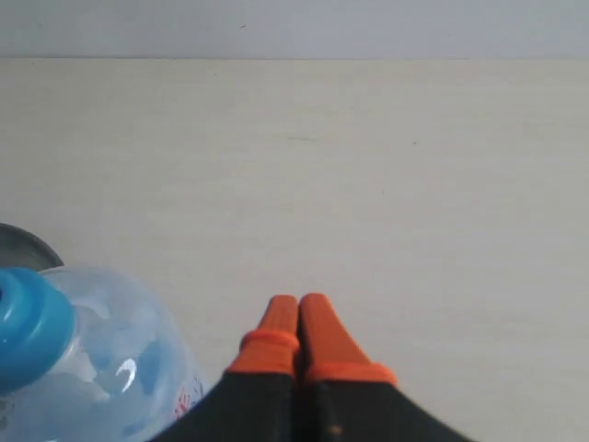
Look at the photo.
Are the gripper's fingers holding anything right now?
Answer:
No, there is nothing held between the orange fingertips.
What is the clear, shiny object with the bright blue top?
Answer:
It looks like a clear plastic bottle with a blue cap.
I'd like the distance from the camera to the spot at pixel (282,217). Use inches. Roughly is fine.
Answer:
17 in, roughly.
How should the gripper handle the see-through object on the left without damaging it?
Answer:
Close on its sides gently, since the thin plastic could dent or crumple if squeezed hard.
